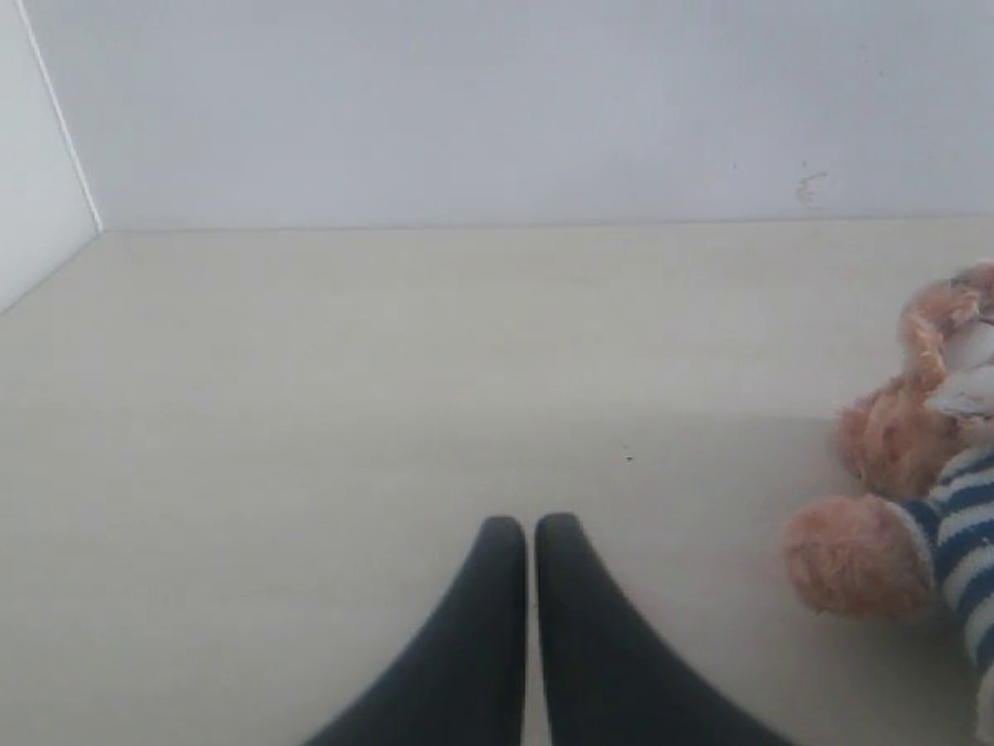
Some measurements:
How much more must the gripper move forward for its fingers to be level with the teddy bear at (x=978, y=498) (cm)?
Answer:
15.6 cm
Gripper needs to go left or right to reach the teddy bear at (x=978, y=498)?
Answer:
right
